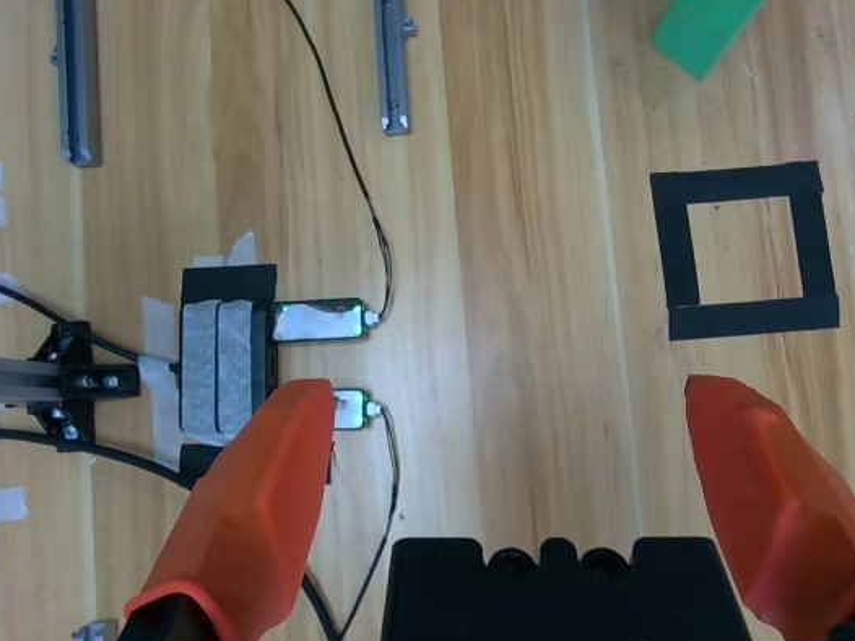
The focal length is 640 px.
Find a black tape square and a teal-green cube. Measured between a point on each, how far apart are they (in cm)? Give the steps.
Black tape square: at (733, 184), depth ≈ 38.3 cm
Teal-green cube: at (709, 15), depth ≈ 34.8 cm
Offset across the image ≈ 8.8 cm
Depth offset = 38.3 - 34.8 = 3.5 cm
Straight-line distance = sqrt(offset across the image^2 + depth offset^2) = sqrt(8.8^2 + 3.5^2) = 9.5 cm
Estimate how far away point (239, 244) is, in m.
0.38
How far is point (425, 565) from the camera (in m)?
0.08
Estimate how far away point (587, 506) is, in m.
0.37
